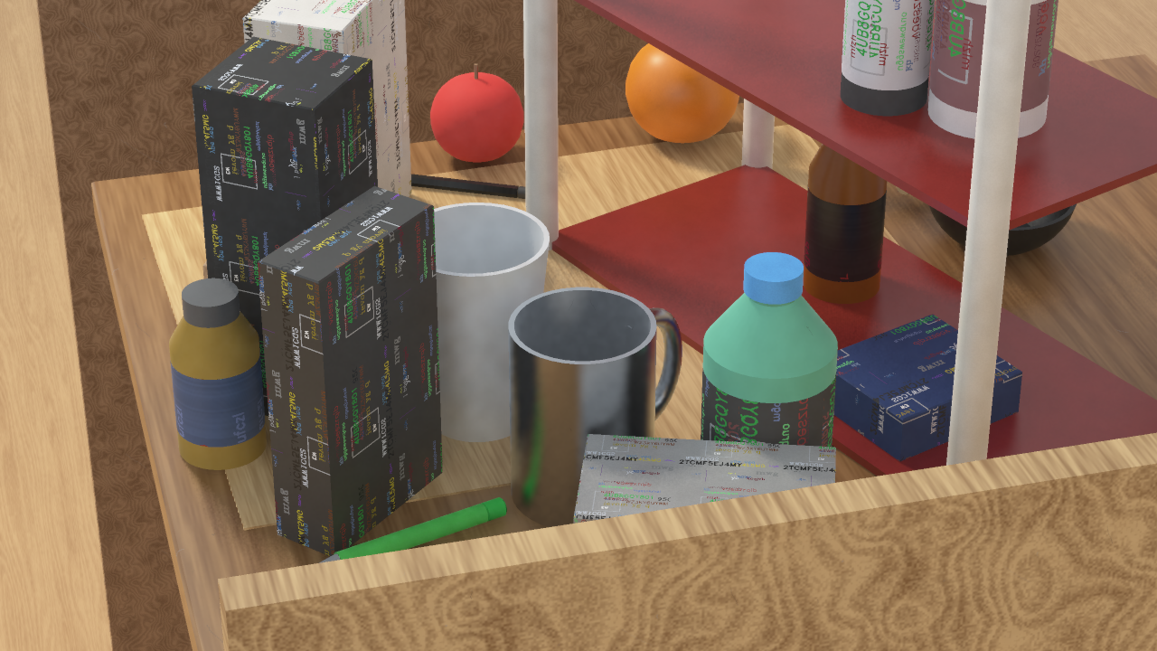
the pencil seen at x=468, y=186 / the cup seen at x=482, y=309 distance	0.3m
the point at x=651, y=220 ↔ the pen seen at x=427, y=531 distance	0.4m
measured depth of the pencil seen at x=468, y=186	1.7m
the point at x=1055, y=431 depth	1.5m
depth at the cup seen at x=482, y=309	1.4m
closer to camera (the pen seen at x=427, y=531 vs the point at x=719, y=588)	the point at x=719, y=588
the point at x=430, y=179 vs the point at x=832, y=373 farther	the point at x=430, y=179
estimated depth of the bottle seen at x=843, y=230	1.5m
